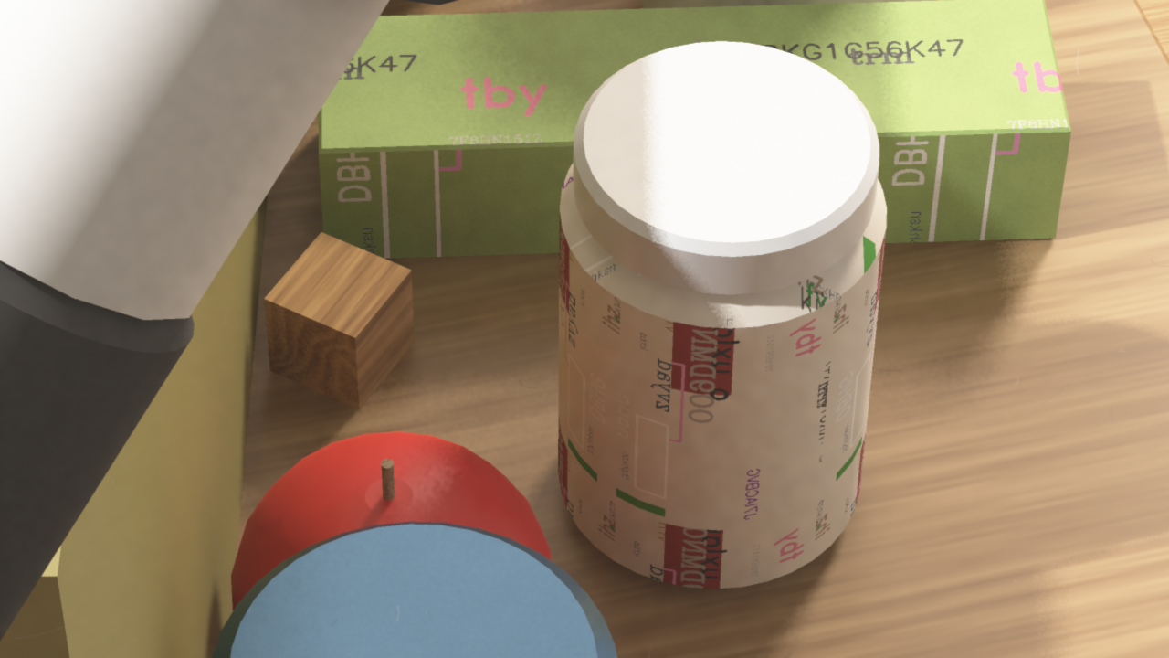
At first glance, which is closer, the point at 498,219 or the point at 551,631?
the point at 551,631

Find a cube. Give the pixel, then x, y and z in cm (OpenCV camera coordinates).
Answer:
[340, 320], at (-5.5, -0.2, 82.7)

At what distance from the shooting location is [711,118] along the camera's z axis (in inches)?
29.52

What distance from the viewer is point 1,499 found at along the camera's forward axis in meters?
0.358

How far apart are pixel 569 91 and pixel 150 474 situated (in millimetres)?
244

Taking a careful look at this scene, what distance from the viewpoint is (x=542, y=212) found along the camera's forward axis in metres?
0.864

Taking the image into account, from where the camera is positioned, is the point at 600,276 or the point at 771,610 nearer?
the point at 600,276

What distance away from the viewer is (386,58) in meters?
0.867

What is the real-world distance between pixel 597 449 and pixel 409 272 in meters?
0.080

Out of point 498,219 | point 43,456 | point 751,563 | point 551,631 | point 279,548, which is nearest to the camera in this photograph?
point 43,456

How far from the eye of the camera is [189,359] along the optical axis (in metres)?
0.707

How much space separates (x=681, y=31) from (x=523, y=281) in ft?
0.233

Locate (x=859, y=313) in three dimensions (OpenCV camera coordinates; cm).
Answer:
(5.7, -0.3, 75.6)

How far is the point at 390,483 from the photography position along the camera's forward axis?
2.420ft

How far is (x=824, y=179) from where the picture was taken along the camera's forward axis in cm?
73.8

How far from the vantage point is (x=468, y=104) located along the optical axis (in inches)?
33.73

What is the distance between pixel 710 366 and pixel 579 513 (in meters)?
0.073

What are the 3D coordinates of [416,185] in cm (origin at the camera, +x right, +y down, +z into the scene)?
(-3.9, -3.3, 85.6)

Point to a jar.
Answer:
(718, 313)
